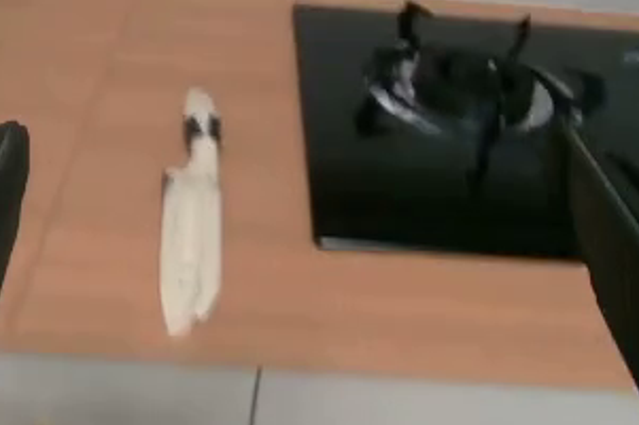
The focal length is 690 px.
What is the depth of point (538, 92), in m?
0.702
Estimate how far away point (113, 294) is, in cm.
46.1
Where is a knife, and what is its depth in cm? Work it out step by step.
Pixel: (192, 207)
Opposite edges: (162, 212), (221, 212)
Apparent span = 221 - 162 = 59 px
Actual span ≈ 4.4 cm
Depth = focal length · actual span / apparent span = 690 · 4.4 / 59 = 51.5 cm
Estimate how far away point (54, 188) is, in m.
0.540
